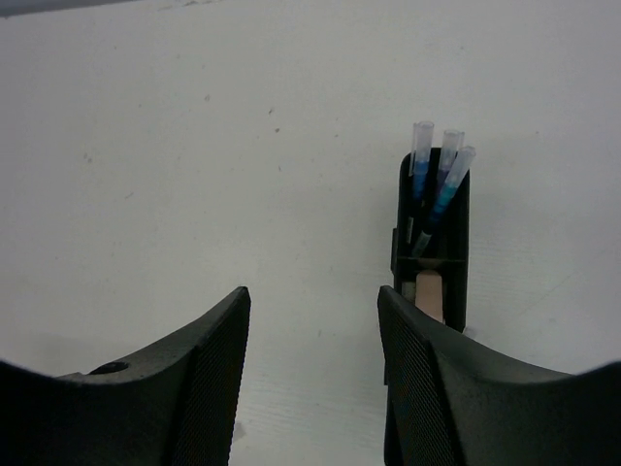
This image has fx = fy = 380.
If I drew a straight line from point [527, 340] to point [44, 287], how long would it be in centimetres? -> Around 55.2 centimetres.
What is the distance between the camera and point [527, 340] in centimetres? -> It's roughly 34.1 centimetres from the lens.
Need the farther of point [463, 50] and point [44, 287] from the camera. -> The more distant is point [44, 287].
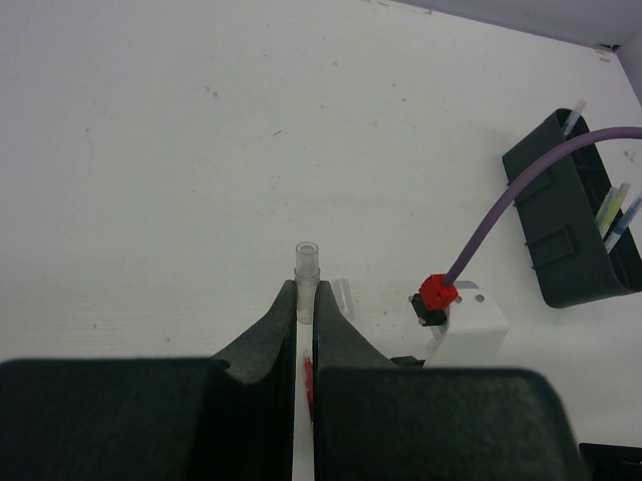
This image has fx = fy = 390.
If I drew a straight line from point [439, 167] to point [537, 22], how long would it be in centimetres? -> Around 46.6 centimetres.
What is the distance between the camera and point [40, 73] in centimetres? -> It's roughly 40.6 centimetres from the lens.
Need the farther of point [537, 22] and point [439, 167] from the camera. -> The more distant is point [537, 22].
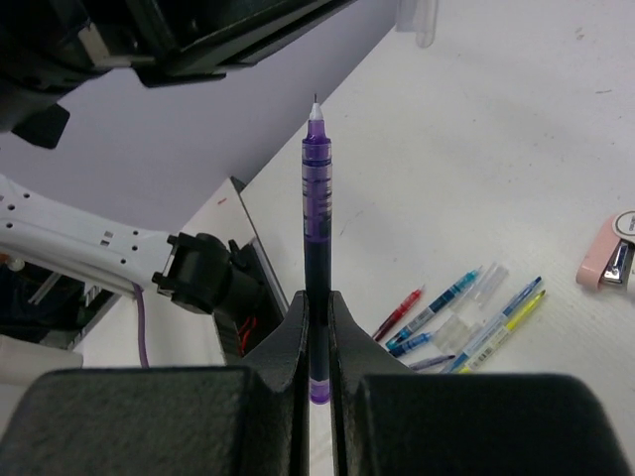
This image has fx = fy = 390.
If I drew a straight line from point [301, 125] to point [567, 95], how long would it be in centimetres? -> Around 45.4 centimetres.
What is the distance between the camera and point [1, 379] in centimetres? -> It's roughly 70.1 centimetres from the lens.
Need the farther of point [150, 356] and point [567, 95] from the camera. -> The more distant is point [150, 356].
